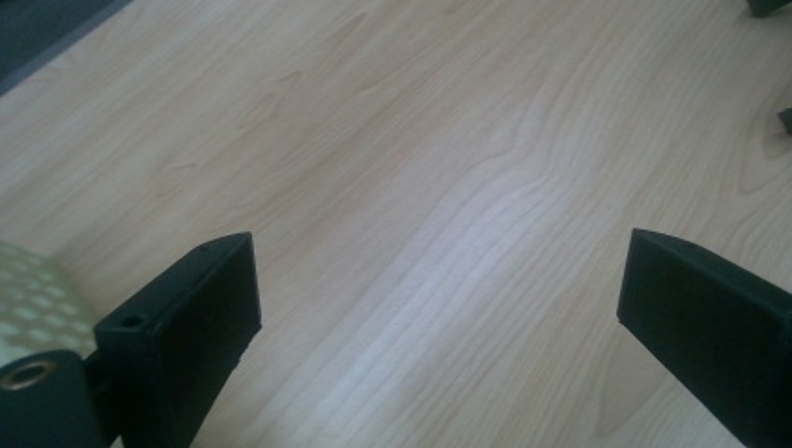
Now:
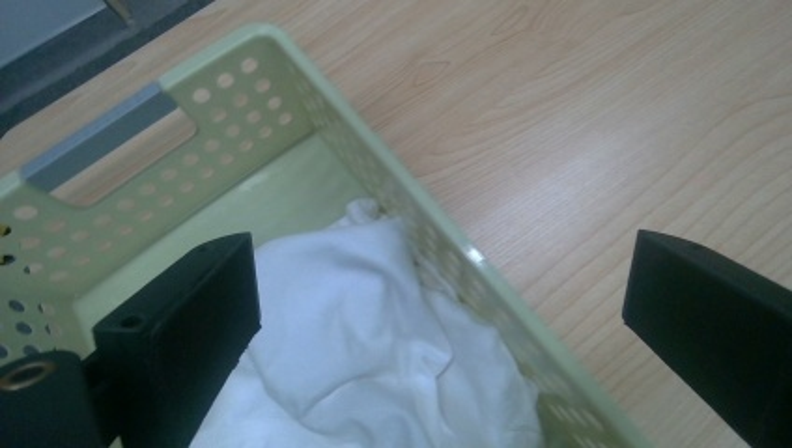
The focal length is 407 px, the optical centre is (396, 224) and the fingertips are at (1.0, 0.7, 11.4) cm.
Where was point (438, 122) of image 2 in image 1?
[181, 232]
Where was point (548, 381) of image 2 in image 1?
out of view
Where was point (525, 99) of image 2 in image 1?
[267, 194]
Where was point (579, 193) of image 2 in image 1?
[316, 289]
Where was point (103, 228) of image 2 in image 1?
out of view
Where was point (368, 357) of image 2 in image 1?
out of view
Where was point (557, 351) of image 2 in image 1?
out of view
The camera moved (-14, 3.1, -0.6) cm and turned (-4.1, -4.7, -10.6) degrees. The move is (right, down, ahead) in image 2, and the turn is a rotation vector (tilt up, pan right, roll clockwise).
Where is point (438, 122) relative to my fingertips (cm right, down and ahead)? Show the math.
Match in image 1: (181, 232)
Lens distortion: small
Without the rotation = (181, 232) rotated by (4.1, 4.7, 10.6) degrees = (226, 168)
Disparity in x = 226 - 438 = -212 px
Pixels from centre = 226 - 396 = -170 px
Depth = (focal length × move right - pixels from centre × move ahead) / disparity = (407 × (-14) - (-170) × (-0.6)) / (-212) = (-5698 - 102) / (-212) = -5800 / (-212) = 27.4 cm
Right of the camera = (x - centre x) × depth / focal length = (438 - 396) × 27.4 / 407 = 2.8 cm
Down from the camera = (y - centre y) × depth / focal length = (122 - 224) × 27.4 / 407 = -6.9 cm
Offset = (right, down, depth) - fingertips = (2.8, -6.9, 27.4) - (1.0, 0.7, 11.4) = (1.8, -7.6, 16.0) cm
Would the fingertips close on that exact spot? no
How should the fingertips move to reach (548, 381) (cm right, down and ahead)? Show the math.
Match in image 1: out of view, so can't triangulate
Depth ≈ 15.9 cm
Right of the camera = (x - centre x) × depth / focal length = (548 - 396) × 15.9 / 407 = 5.9 cm
Down from the camera = (y - centre y) × depth / focal length = (381 - 224) × 15.9 / 407 = 6.1 cm
Offset = (right, down, depth) - fingertips = (5.9, 6.1, 15.9) - (1.0, 0.7, 11.4) = (4.9, 5.4, 4.5) cm
Would the fingertips close on that exact spot? no
